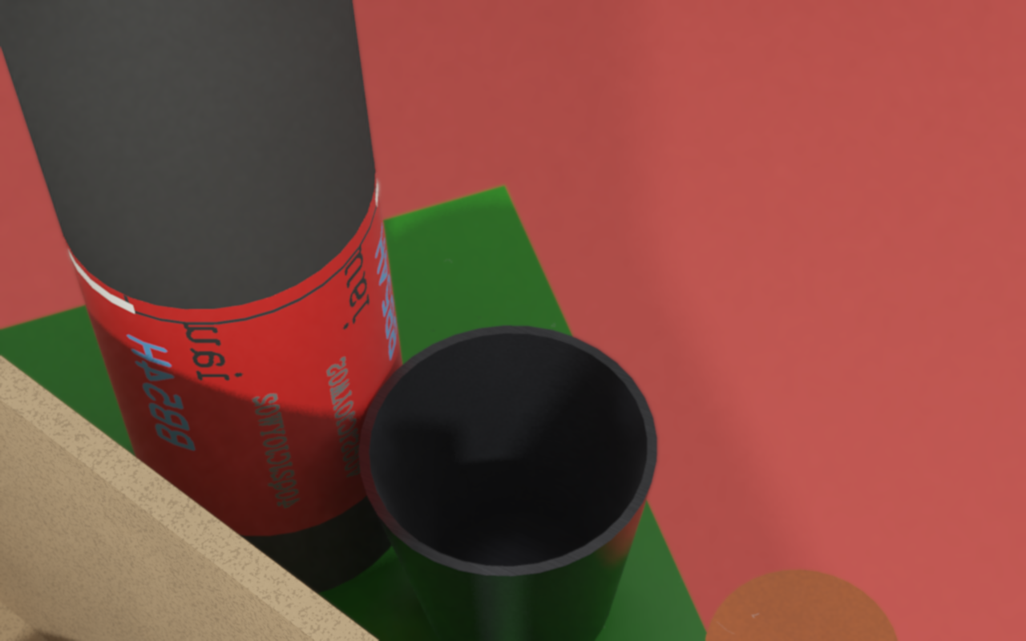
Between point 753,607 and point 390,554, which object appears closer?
point 753,607

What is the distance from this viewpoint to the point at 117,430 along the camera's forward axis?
0.716 m

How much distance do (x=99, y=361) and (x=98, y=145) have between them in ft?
0.794

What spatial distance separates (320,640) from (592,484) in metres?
0.199

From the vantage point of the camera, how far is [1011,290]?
1771mm

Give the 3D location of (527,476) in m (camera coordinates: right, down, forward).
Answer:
(0.005, 0.050, 0.673)

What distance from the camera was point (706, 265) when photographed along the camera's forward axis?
1.799 m

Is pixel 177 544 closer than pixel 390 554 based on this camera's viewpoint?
Yes

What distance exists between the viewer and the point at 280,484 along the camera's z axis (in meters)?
0.621

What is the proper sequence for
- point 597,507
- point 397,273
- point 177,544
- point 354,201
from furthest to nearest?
point 397,273 → point 597,507 → point 354,201 → point 177,544

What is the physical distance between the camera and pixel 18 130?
1.923 metres

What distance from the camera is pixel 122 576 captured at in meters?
0.551

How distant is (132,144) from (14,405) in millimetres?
73

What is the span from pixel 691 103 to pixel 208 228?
1.419 metres

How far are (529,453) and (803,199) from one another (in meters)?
1.209

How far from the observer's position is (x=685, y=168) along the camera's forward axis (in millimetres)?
1865

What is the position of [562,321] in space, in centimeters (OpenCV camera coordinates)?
(1.7, 0.0, 73.7)

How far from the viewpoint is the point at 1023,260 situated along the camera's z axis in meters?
1.790

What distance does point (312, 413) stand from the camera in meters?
0.600

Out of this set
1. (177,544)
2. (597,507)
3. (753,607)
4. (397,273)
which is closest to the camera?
(753,607)

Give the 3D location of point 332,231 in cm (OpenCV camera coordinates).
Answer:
(-4.7, -2.3, 55.1)

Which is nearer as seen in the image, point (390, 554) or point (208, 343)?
point (208, 343)

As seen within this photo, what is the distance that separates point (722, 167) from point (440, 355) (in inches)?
49.71
